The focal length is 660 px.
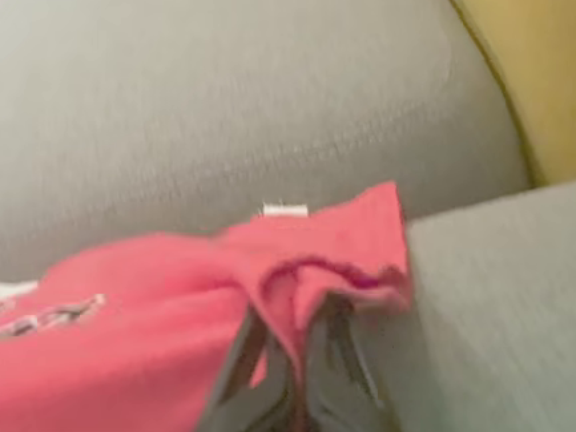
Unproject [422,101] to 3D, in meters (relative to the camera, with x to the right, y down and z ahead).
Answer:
(0.087, -0.074, 0.427)

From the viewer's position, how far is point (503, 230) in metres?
0.27

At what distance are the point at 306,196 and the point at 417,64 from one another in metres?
0.12

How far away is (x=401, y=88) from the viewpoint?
43.3 cm

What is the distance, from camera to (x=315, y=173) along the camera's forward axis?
420 millimetres

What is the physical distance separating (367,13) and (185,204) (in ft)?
0.67

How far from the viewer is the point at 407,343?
0.22m

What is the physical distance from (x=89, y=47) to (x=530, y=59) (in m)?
0.36

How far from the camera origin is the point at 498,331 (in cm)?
21.6

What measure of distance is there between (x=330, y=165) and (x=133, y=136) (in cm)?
14.2

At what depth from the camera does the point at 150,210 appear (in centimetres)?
43.4

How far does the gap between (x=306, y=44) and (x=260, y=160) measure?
107 millimetres

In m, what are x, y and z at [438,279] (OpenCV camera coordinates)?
(0.057, 0.024, 0.248)

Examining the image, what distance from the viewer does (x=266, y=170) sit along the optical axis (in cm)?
42.3

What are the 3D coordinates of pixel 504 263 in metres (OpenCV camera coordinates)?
(0.082, 0.018, 0.246)

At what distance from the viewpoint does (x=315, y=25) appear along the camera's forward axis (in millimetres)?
495

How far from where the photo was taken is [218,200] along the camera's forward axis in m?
0.43

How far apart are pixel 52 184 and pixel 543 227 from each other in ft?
1.08
